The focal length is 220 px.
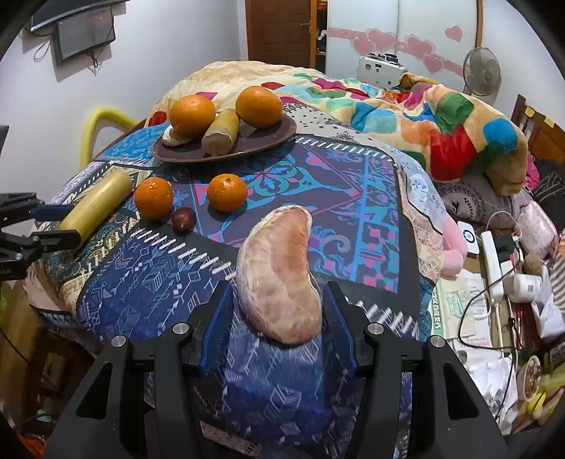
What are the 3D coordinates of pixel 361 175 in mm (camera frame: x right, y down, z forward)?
(89, -61, 210)

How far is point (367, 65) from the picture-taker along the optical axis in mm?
1131

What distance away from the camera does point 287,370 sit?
98mm

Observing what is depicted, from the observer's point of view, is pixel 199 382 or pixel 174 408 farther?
pixel 199 382

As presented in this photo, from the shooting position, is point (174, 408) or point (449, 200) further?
point (449, 200)

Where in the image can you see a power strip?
(493,261)

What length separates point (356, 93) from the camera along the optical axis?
70.3cm

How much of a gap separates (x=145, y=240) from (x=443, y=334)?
41.4 cm

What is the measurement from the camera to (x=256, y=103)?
0.24m

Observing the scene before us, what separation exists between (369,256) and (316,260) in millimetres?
39

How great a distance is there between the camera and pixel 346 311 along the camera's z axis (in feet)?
0.29

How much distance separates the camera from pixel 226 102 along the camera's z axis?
0.52 metres

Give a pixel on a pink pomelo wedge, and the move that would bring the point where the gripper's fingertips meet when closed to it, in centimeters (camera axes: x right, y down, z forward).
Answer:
(281, 279), offset (0.2, -1.3, -1.5)

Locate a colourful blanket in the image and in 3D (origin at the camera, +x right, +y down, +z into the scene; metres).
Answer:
(406,117), at (0.357, -0.321, 0.456)

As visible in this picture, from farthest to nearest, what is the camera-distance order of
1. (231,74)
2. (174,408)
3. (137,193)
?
1. (231,74)
2. (137,193)
3. (174,408)

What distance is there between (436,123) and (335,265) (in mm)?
601

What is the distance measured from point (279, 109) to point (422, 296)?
357 mm

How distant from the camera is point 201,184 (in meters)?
0.20

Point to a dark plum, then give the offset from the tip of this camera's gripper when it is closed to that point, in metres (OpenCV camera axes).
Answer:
(184, 219), offset (-0.071, -0.048, 0.027)

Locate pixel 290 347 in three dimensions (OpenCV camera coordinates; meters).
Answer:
(0.008, 0.061, 0.107)

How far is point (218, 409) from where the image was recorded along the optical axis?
0.08 metres
